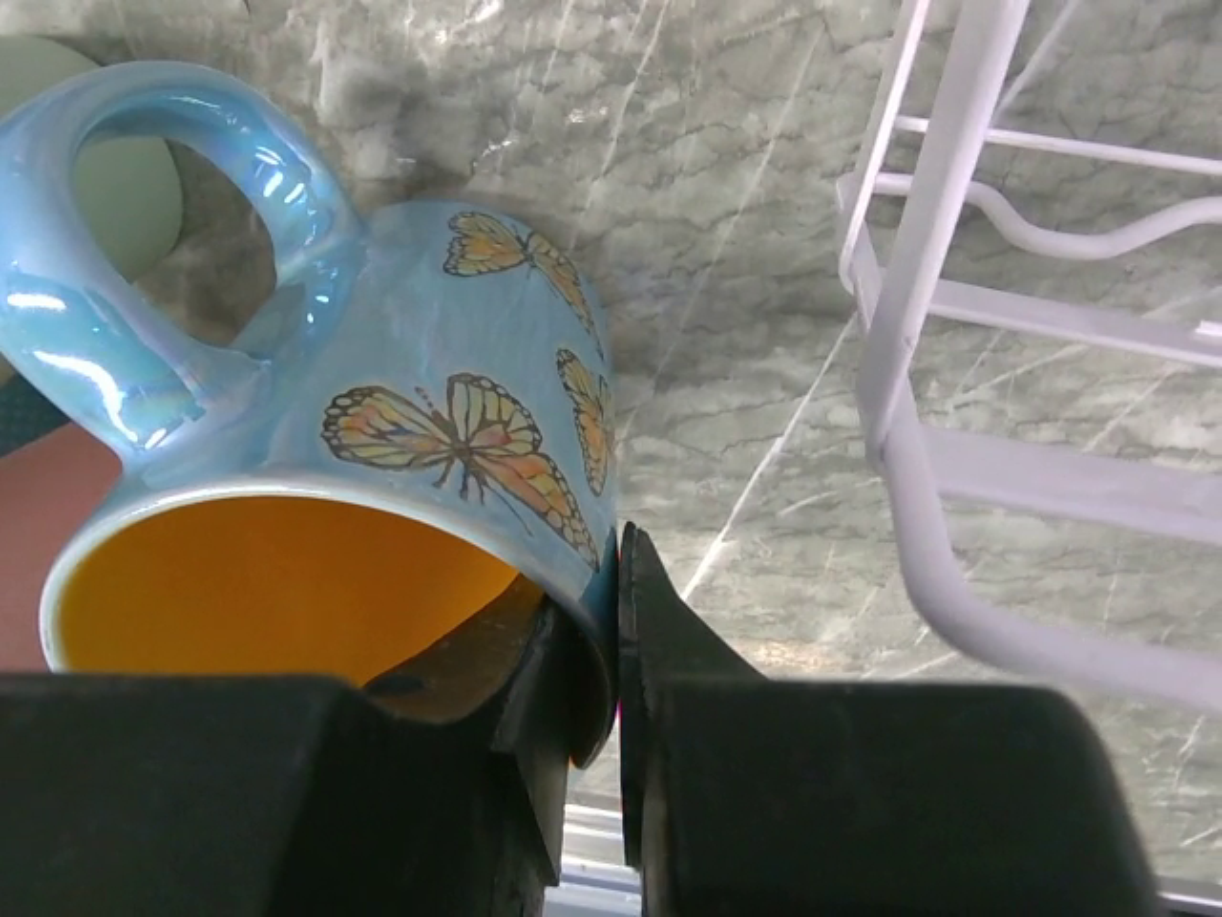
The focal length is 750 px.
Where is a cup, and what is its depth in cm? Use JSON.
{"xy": [346, 476], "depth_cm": 9.7}
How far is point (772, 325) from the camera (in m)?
0.196
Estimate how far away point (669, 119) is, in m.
0.172
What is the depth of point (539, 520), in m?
0.110
